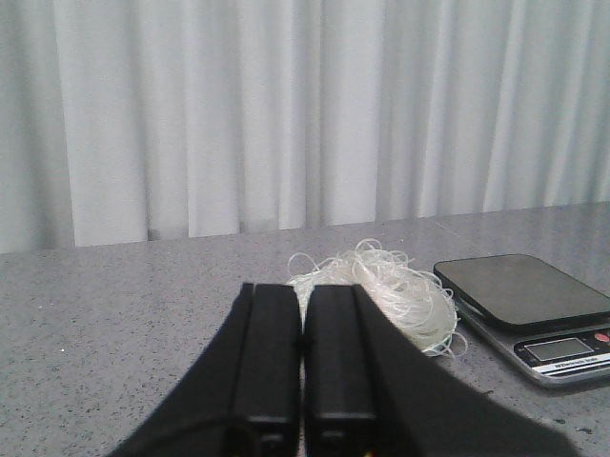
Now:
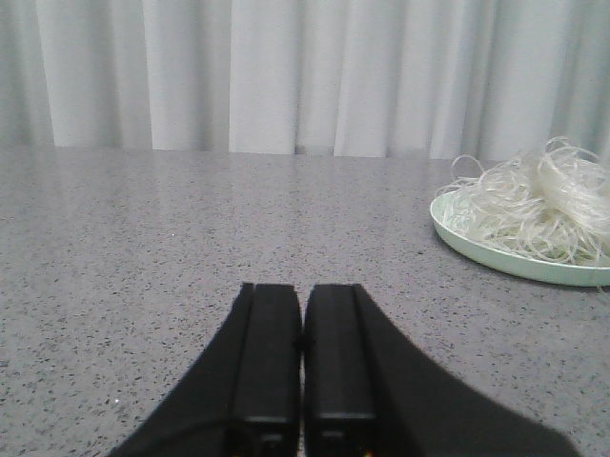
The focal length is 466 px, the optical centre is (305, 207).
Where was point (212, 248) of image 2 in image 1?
[58, 393]
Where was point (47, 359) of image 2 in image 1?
out of view
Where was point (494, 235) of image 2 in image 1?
hidden
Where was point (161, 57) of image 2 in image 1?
out of view
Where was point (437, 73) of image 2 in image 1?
[275, 153]
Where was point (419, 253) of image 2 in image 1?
hidden
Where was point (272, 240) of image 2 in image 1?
[123, 368]
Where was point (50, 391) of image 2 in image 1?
out of view
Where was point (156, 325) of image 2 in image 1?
out of view
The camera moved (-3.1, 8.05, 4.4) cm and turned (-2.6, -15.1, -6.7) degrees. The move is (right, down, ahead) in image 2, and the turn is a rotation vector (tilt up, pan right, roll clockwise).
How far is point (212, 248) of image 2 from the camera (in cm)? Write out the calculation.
In image 1: (58, 393)
Lens distortion: small
With the camera's turn undone = (58, 393) rotated by (2.6, 15.1, 6.7) degrees = (185, 332)
Parallax in y = 332 − 248 = 84 px
Pixels from centre = 332 − 207 = 125 px
Depth = (focal length × move down − pixels from centre × move ahead) ÷ parallax = (466 × 8.05 − 125 × 4.4) ÷ 84 = (3751.3 − 550) ÷ 84 = 3201.3 ÷ 84 = 38.1 cm
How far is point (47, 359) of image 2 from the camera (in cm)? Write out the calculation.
In image 1: out of view, so can't triangulate
Estimated depth ≈ 25.2 cm
